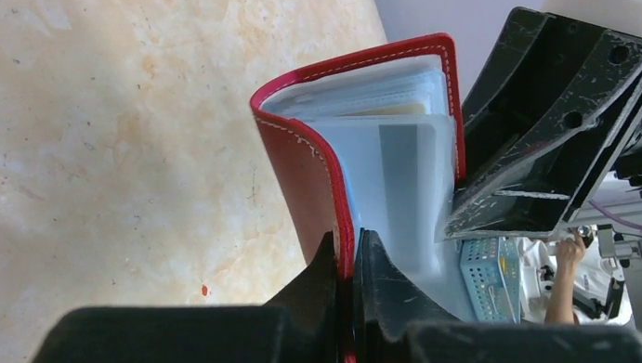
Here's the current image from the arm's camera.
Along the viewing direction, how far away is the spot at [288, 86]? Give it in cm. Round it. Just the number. 15
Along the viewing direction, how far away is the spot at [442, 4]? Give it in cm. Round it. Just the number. 69
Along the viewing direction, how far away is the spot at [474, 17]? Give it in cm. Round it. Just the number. 68
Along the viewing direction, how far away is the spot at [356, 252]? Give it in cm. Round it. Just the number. 12
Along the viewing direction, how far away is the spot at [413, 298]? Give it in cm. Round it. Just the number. 9
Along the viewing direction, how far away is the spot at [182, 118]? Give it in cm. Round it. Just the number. 29
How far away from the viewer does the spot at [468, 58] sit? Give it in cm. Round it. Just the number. 71
